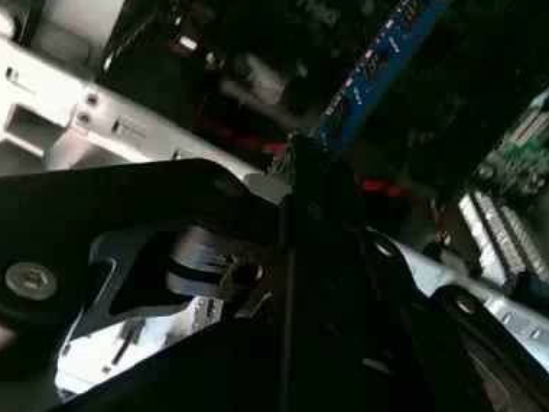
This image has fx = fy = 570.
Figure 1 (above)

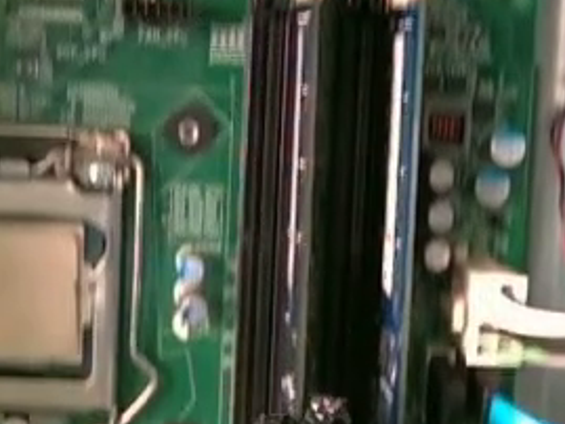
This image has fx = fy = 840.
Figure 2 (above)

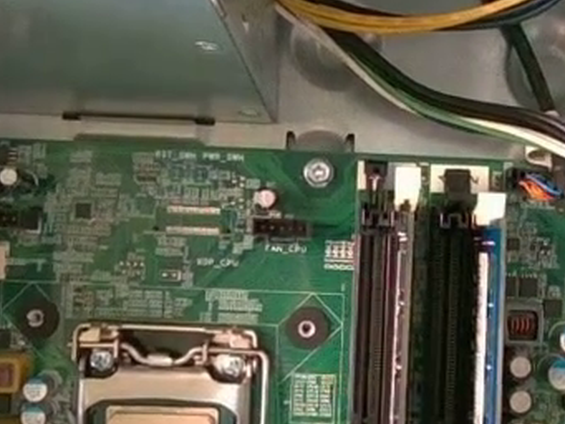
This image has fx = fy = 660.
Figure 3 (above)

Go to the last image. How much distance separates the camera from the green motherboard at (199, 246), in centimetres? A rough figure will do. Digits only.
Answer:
19
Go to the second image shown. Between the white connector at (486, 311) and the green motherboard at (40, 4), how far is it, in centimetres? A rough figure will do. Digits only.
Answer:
12
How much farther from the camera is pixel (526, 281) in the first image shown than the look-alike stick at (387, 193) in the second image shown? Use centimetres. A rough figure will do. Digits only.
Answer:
8
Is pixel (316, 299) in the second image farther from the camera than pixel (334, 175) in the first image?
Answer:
Yes.
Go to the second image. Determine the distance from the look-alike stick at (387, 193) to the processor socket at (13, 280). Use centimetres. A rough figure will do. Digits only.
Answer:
9
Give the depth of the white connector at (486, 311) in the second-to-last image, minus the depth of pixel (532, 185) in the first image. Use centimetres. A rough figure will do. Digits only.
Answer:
-19
